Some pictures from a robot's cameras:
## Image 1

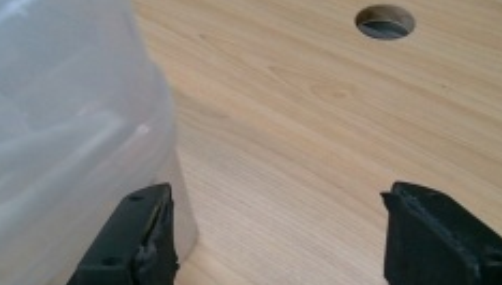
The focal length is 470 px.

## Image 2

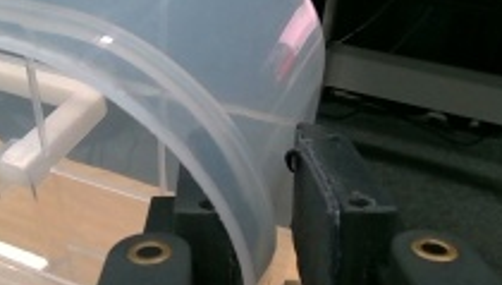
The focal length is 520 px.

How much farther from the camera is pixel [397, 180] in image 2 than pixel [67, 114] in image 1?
61.7in
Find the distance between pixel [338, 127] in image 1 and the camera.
13.1in
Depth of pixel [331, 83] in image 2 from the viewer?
67.2in
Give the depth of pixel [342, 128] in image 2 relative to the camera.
78.2in
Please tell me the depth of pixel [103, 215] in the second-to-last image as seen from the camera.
7.3in
